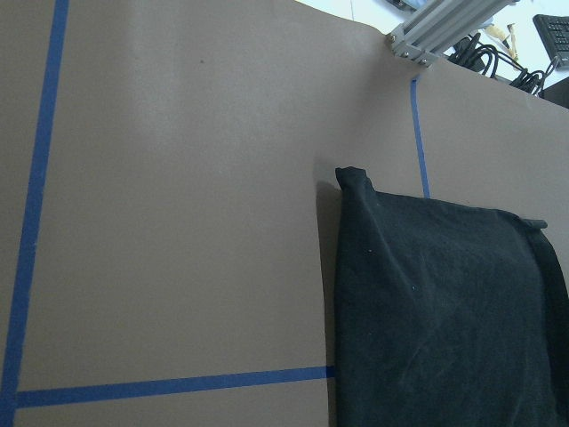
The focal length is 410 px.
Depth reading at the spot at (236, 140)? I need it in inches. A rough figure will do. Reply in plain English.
15 inches, roughly.

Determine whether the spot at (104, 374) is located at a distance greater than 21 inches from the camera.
No

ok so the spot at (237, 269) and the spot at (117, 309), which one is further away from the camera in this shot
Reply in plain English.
I think the spot at (237, 269).

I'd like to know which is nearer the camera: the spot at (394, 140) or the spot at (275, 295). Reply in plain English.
The spot at (275, 295) is closer to the camera.

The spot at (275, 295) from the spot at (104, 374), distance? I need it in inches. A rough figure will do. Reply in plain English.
Somewhere around 6 inches.

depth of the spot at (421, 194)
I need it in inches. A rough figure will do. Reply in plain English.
19 inches or so.

